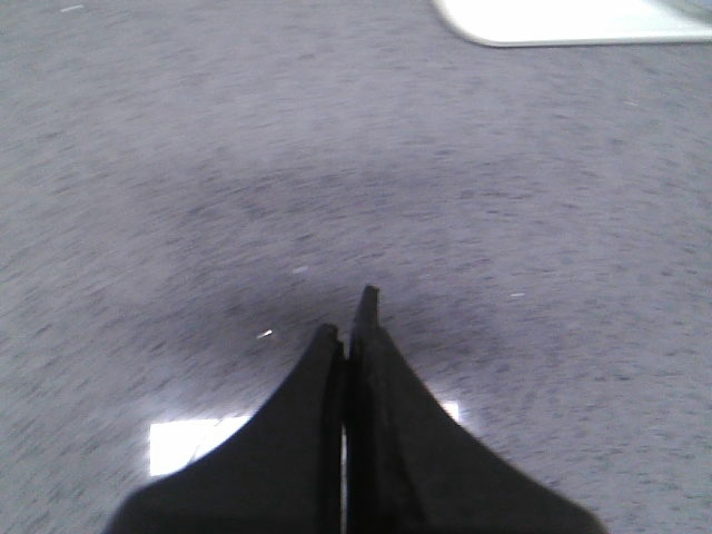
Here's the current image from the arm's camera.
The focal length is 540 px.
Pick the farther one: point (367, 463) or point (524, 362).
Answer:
point (524, 362)
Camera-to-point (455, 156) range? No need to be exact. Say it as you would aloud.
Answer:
two hundred eighty-six millimetres
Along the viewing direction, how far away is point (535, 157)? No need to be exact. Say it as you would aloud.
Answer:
two hundred ninety millimetres
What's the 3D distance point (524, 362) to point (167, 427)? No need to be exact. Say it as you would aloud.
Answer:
one hundred seventy-five millimetres
